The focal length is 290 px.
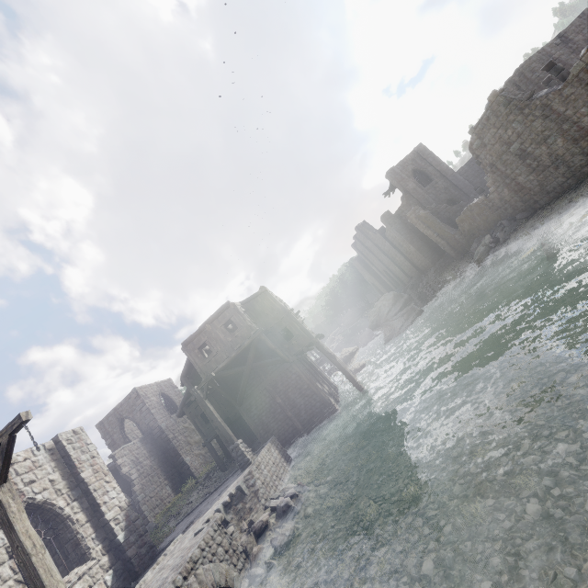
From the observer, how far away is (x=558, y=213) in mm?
16719

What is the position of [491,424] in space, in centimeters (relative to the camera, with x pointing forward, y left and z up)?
(675, -454, -298)

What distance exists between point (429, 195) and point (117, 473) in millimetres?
45555

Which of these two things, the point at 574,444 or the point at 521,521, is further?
the point at 574,444

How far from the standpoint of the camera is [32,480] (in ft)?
36.9

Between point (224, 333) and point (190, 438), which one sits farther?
point (190, 438)

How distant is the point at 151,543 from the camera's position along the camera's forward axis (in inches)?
500

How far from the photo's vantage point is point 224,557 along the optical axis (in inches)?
318

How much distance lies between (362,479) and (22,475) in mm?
12572

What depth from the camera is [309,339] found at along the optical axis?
21359 mm

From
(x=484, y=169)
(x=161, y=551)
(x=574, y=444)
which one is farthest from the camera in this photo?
(x=484, y=169)

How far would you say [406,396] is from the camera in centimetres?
1228

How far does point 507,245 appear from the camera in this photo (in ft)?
67.8

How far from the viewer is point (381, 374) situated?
63.3ft

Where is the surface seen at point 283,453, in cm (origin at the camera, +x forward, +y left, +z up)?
(1580, 57, -856)

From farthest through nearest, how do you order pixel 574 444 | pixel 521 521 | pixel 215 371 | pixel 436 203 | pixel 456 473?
1. pixel 436 203
2. pixel 215 371
3. pixel 456 473
4. pixel 574 444
5. pixel 521 521

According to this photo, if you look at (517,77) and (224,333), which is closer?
(224,333)

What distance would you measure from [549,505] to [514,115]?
21.0 metres

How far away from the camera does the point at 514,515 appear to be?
4.43m

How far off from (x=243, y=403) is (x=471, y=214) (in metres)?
24.3

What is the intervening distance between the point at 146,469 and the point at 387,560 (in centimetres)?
2740

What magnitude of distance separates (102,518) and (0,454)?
864 centimetres

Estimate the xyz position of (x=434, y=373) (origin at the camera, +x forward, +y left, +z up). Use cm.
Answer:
(1256, -599, -340)
